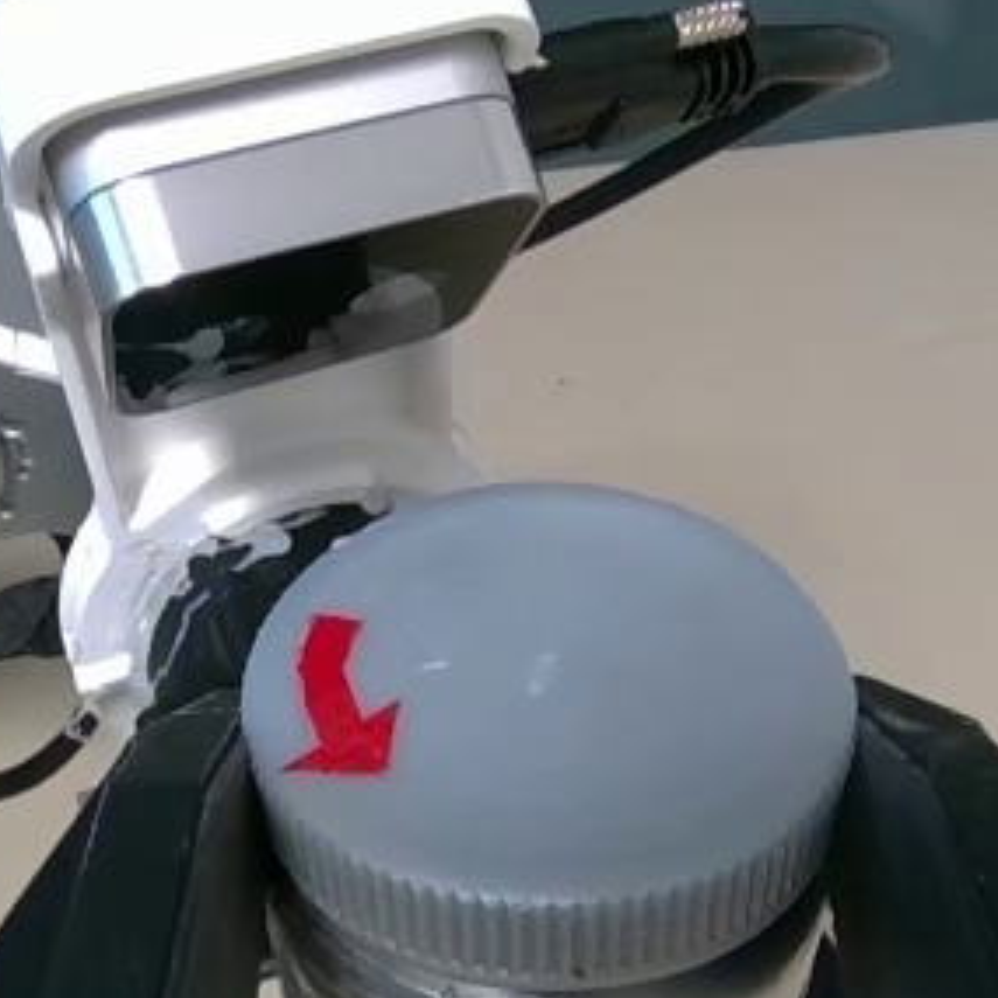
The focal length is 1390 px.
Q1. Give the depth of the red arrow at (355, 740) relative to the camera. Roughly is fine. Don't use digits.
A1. One hundred ten millimetres.

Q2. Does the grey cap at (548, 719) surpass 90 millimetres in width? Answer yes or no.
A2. No.

